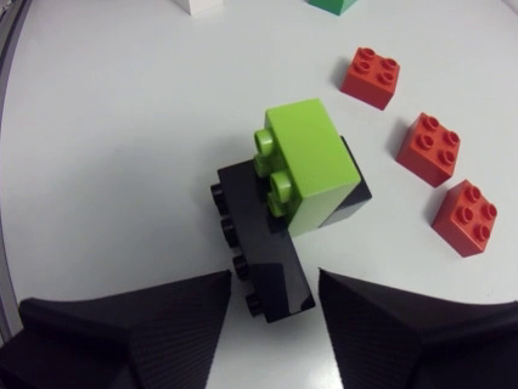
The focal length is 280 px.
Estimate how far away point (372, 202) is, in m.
0.14
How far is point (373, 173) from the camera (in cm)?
15.0
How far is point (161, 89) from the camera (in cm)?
15.7
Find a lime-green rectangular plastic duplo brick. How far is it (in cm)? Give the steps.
Pixel: (302, 158)
Endpoints: (270, 179), (343, 143)
Size in pixels = sqrt((343 - 270)^2 + (179 - 143)^2) = 81 px
Real size ≈ 2.4 cm
Depth = focal length * real size / size in pixels = 280 * 2.4 / 81 = 8.3 cm
